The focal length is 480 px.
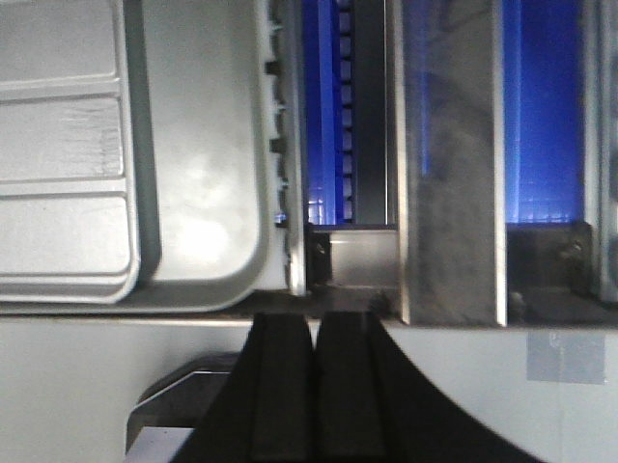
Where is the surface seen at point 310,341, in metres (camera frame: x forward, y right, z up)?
(0.101, 0.000, -0.027)

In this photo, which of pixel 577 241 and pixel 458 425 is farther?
pixel 577 241

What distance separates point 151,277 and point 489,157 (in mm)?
160

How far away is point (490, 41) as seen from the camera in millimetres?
188

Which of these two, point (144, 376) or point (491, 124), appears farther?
point (144, 376)

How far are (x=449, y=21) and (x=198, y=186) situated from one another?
0.130 metres

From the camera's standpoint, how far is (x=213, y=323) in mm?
199

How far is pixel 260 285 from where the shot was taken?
0.203 m

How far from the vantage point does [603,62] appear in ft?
0.646

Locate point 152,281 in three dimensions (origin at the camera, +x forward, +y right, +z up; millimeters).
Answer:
(228, -74, -31)

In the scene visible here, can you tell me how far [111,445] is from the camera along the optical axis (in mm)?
956

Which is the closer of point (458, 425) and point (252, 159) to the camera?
point (458, 425)

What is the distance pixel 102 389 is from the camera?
975 millimetres

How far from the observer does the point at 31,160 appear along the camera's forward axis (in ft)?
0.747

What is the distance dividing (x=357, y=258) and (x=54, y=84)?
0.534ft

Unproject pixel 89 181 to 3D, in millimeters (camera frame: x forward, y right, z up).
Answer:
(223, -102, 16)

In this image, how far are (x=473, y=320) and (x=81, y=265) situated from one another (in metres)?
0.177

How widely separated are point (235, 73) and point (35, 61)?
0.094m

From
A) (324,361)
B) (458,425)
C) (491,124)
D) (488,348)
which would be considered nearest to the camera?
(458,425)

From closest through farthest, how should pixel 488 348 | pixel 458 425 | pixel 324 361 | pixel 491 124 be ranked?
pixel 458 425, pixel 324 361, pixel 491 124, pixel 488 348

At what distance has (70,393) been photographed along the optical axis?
38.39 inches

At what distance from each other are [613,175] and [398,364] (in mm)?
173

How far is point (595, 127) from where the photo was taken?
20.9 cm
